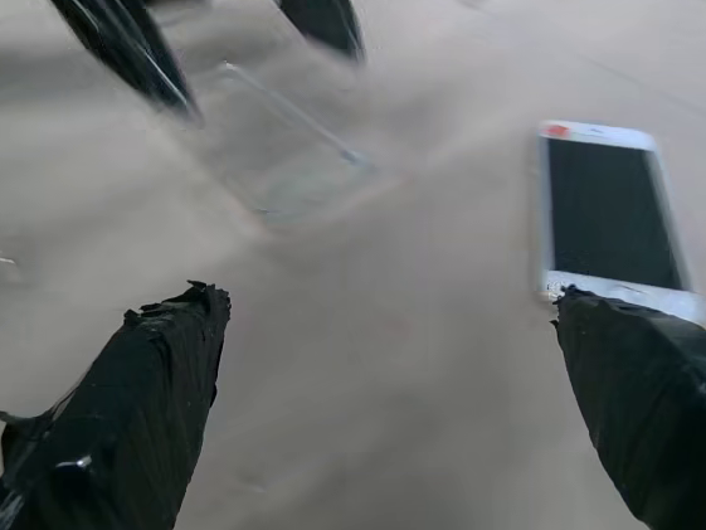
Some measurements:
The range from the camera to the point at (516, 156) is 22.8 cm.
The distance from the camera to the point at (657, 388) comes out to 6.9 cm.
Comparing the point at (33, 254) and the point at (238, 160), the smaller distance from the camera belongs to the point at (33, 254).
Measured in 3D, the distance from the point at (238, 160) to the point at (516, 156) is 12.8 cm.
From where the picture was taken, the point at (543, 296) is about 17.5 cm away.
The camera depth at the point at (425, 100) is 25.6 cm.
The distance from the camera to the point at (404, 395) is 14.4 cm.
